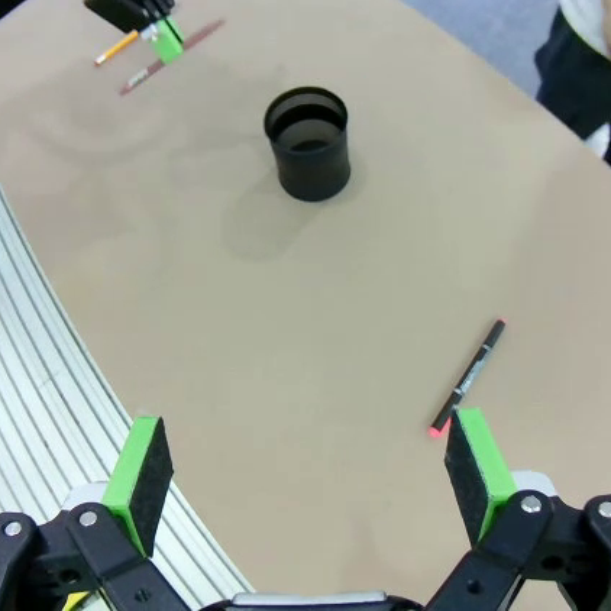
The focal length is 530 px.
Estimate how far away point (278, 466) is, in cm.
48.3
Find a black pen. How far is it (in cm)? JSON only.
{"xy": [500, 325], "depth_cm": 49.7}
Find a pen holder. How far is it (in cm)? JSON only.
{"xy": [307, 119], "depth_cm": 55.1}
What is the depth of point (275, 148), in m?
0.507
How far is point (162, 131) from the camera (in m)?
0.634
